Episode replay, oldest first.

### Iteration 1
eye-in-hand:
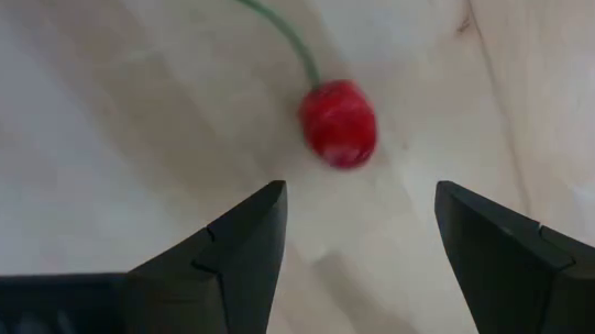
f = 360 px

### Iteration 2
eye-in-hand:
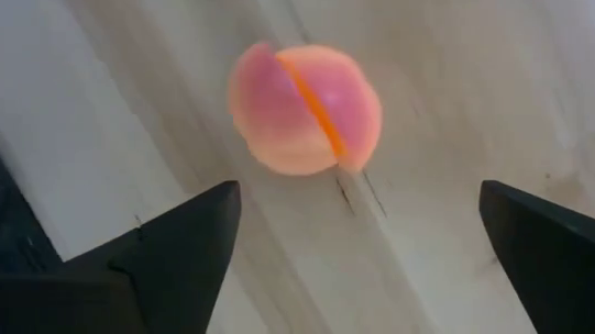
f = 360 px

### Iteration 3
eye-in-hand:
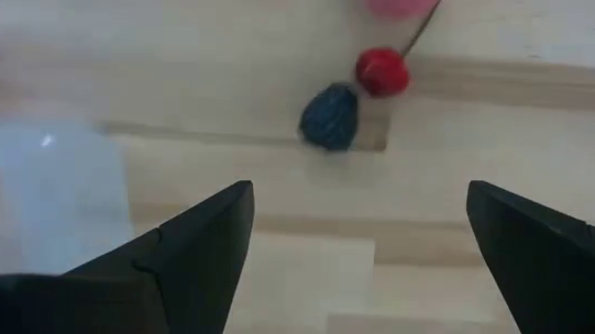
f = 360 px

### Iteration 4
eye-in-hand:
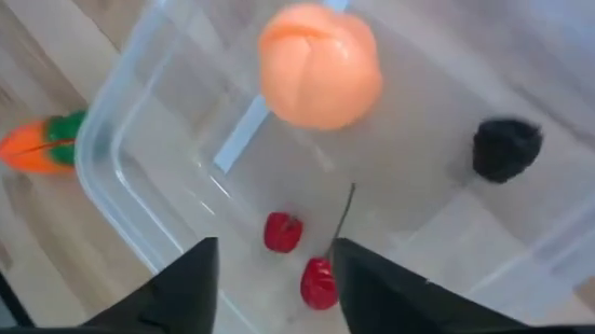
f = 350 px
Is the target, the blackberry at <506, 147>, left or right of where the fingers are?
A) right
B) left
A) right
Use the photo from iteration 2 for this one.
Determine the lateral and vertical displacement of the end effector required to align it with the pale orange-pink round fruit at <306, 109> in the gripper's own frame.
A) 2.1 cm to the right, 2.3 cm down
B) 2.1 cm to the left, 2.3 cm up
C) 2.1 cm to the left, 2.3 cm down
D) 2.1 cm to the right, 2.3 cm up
B) 2.1 cm to the left, 2.3 cm up
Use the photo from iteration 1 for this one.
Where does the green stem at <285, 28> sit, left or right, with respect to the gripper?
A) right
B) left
B) left
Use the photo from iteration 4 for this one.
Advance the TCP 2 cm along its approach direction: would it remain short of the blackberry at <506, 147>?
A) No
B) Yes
B) Yes
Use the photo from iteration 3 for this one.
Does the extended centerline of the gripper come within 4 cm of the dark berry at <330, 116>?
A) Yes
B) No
A) Yes
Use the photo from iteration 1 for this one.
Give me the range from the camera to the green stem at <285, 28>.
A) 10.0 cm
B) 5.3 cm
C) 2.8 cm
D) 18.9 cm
A) 10.0 cm
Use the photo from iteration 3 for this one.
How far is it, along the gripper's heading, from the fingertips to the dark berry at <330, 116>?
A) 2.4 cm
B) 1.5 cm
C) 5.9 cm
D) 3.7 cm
D) 3.7 cm
